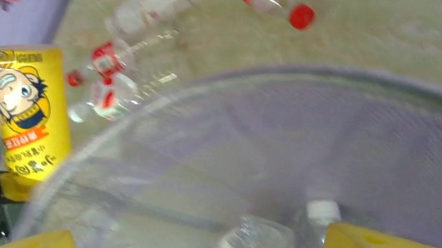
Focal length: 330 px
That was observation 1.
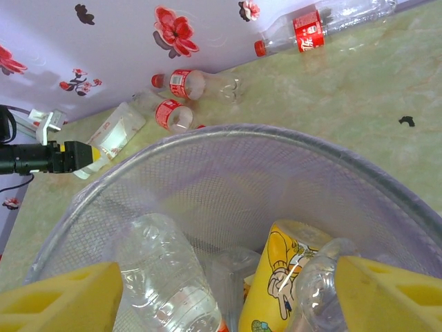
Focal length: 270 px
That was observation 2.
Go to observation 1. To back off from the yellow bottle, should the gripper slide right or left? right
